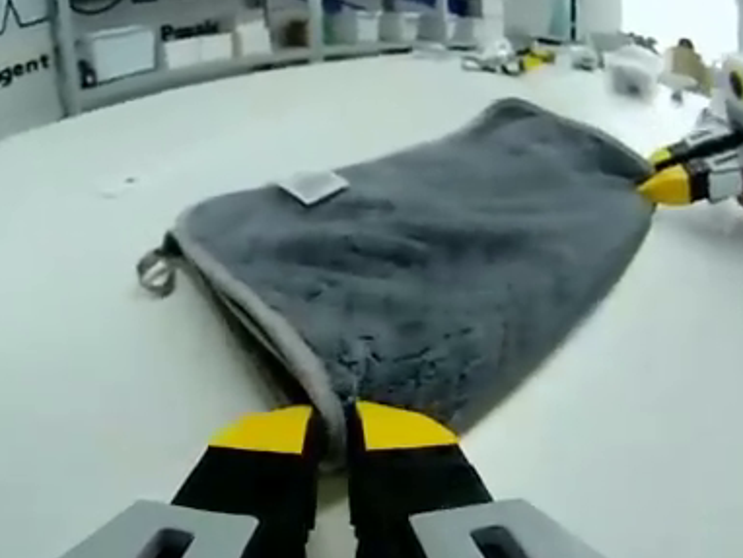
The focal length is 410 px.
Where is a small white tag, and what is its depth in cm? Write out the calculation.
Pixel: (310, 187)
Opposite edges: (287, 191), (347, 185)
Apparent size = √((347 - 287)² + (191 - 185)²) = 60 px
Real size ≈ 3.5 cm
Depth = focal length × real size / apparent size = 410 × 3.5 / 60 = 23.9 cm
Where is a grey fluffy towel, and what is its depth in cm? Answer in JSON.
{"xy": [415, 292], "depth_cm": 16.2}
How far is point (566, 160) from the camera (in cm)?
26.7
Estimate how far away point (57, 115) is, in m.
2.041
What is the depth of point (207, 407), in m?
0.141
